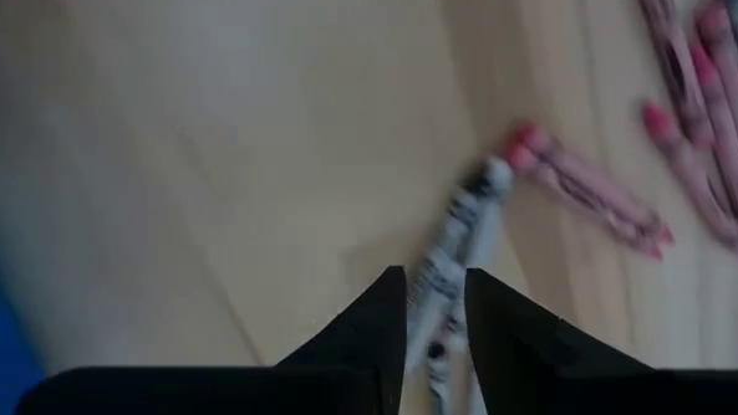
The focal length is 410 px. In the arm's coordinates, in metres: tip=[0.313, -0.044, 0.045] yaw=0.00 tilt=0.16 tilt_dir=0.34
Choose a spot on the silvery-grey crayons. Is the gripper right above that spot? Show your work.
Silvery-grey crayons: at (453, 240)
Going straight down, the gripper lands at: (404, 219)
Error right in the picture ≈ 0.019 m
Error up in the picture ≈ -0.008 m
Picture right, in the arm's axes = (cos(yaw), sin(yaw)) = (cos(0.00), sin(0.00)) = (1.000, 0.000)
Picture up, in the arm's axes = (-sin(yaw), cos(yaw)) = (0.000, 1.000)
Move = error right × picture right + error up × picture up = 0.019 × (1.000, 0.000) + (-0.008) × (0.000, 1.000) = (0.019, -0.008) m
Goal = tip + move = (0.313, -0.044) + (0.019, -0.008) = (0.332, -0.052) m
Distance to move = √(0.019² + (-0.008)²) = 0.021 m
Lined up (within 0.02 m)? 0.021 ≥ 0.02, so no
